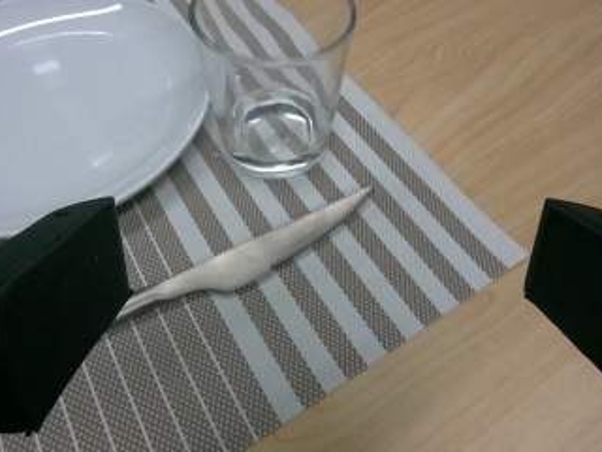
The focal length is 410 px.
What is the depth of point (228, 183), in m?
0.233
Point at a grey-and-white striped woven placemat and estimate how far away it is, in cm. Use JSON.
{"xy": [345, 311], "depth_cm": 19.7}
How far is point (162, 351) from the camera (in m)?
0.185
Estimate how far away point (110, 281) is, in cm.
8.5
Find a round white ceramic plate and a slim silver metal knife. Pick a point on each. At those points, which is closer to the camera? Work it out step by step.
Round white ceramic plate: at (23, 104), depth ≈ 25.7 cm
Slim silver metal knife: at (251, 253), depth ≈ 20.6 cm
Depths: 20.6 < 25.7
Closer: slim silver metal knife
